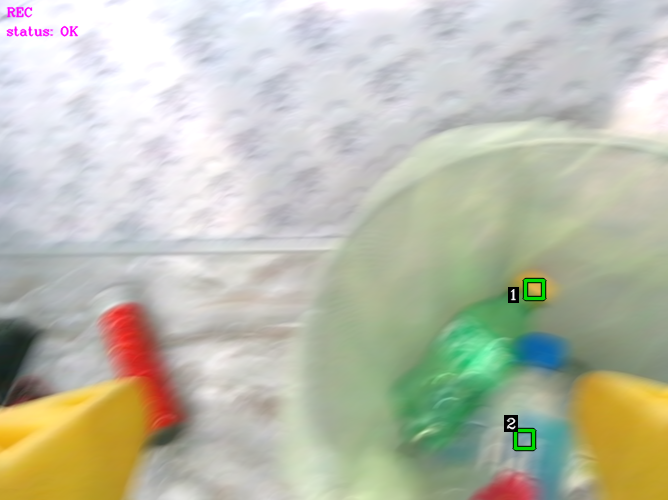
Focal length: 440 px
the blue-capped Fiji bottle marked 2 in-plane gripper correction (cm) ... 10.9 to the right, 17.2 down
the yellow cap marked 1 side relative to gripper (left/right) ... right
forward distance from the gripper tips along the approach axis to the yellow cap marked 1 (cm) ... 22.5
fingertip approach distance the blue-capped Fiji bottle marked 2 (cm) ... 13.0
